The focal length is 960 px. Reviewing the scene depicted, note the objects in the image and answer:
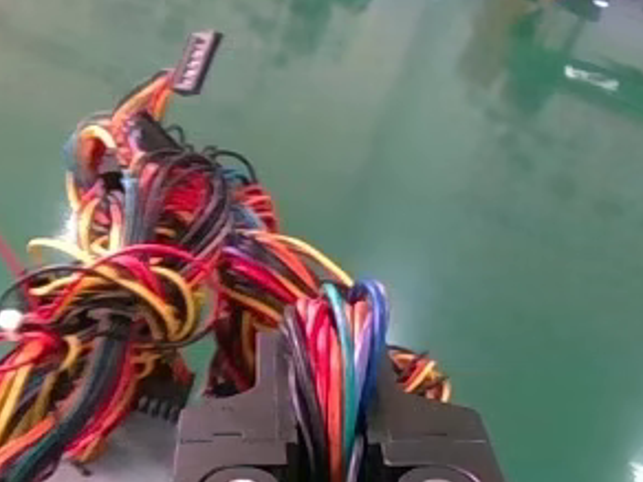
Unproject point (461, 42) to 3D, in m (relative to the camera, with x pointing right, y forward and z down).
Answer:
(0.586, 4.279, -0.834)

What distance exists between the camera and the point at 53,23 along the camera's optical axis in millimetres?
3049

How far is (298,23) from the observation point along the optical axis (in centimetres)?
385.6

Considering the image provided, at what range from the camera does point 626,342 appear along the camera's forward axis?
2610mm

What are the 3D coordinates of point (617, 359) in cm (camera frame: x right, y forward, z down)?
(76.3, 252.4, 31.4)

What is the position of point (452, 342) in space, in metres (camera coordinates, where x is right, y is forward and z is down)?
(0.317, 2.374, 0.253)

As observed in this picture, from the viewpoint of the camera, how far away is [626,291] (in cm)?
285.0

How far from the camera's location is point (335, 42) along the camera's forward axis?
149.90 inches

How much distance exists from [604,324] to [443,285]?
1.512ft

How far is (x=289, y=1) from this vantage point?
4007 mm

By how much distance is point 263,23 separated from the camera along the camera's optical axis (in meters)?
3.730

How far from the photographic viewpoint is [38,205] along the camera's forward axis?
217.9cm

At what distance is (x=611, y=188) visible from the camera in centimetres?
345.8
